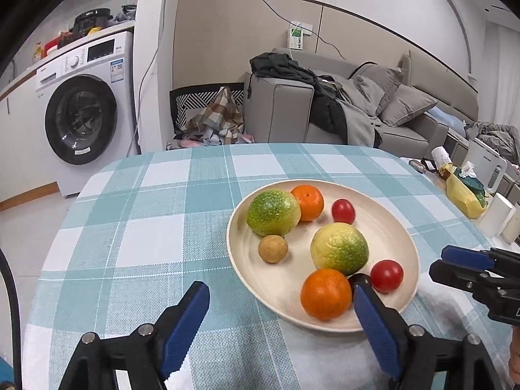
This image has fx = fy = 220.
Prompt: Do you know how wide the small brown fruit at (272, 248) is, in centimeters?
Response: Probably around 2.7 cm.

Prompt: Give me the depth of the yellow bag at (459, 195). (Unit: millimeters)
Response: 500 mm or so.

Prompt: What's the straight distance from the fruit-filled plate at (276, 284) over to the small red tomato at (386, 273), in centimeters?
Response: ~9.8 cm

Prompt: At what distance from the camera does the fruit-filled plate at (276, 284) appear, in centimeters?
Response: I'd say 18.8 cm.

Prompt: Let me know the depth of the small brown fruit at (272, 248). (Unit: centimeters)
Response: Looks like 19.1 cm.

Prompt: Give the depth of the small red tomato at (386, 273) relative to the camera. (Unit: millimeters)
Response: I'd estimate 177 mm.

